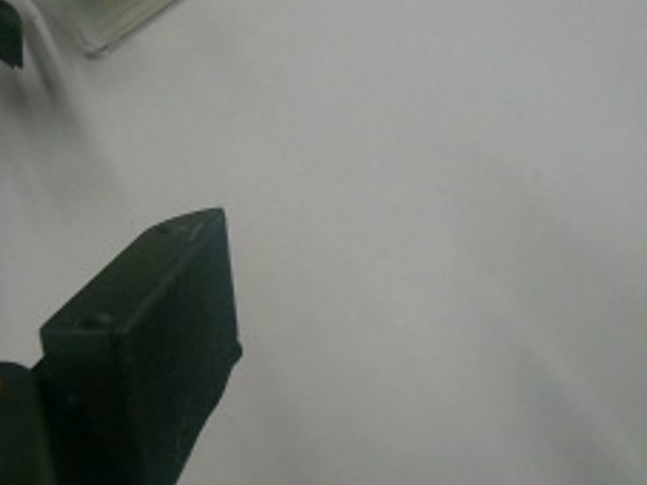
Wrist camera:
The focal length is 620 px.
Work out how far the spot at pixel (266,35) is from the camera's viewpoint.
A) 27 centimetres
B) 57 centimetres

A

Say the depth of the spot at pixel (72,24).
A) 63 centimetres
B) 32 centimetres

B

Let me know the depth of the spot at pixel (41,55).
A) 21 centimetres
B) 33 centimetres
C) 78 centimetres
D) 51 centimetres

B

